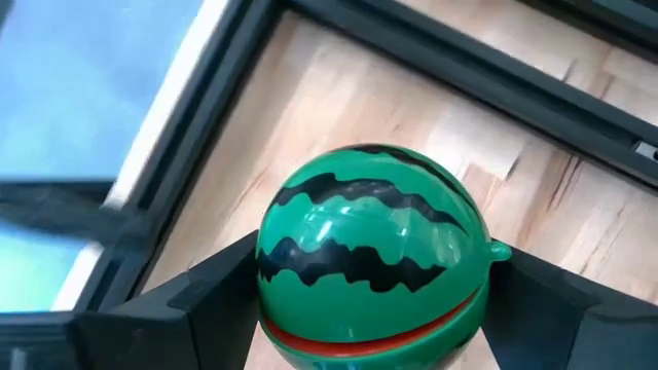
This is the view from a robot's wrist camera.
What's the straight-line gap from fingertip to the striped green watermelon toy at 371,247? In inches, please.
=> 1.6
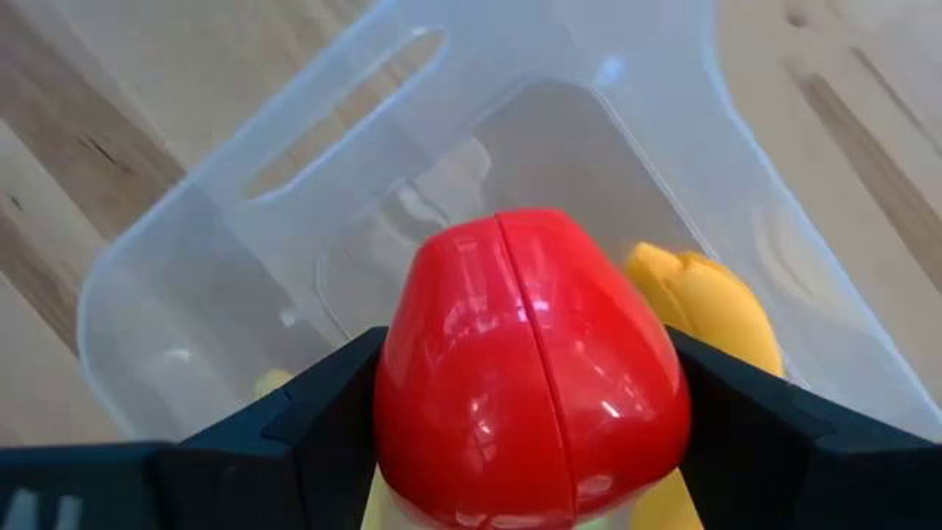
What's the straight-line gap from fingertip to the yellow banana at 707,318? In inches, please.
=> 2.0
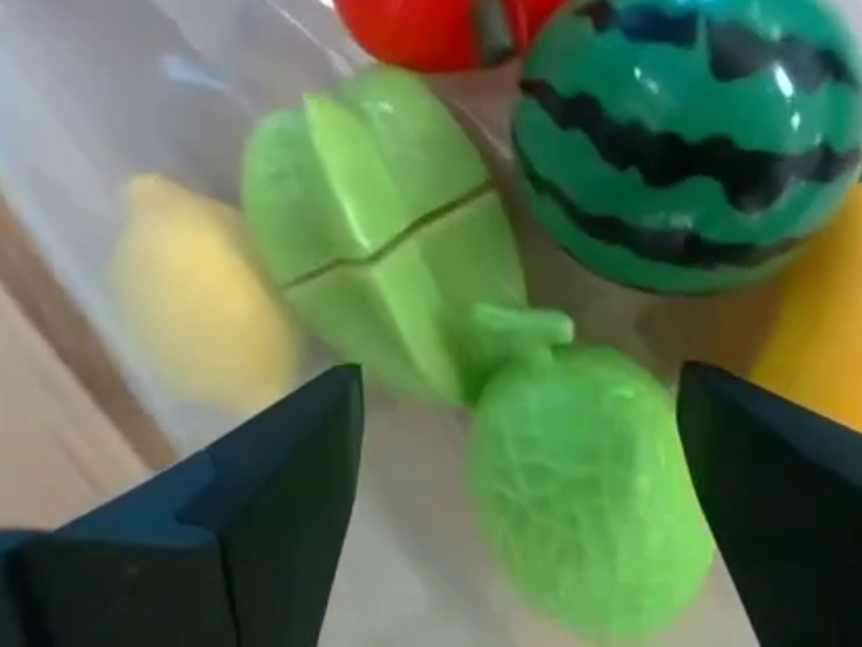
What's the straight-line gap from fingertip to the watermelon at 697,119? In inches, please.
=> 1.9
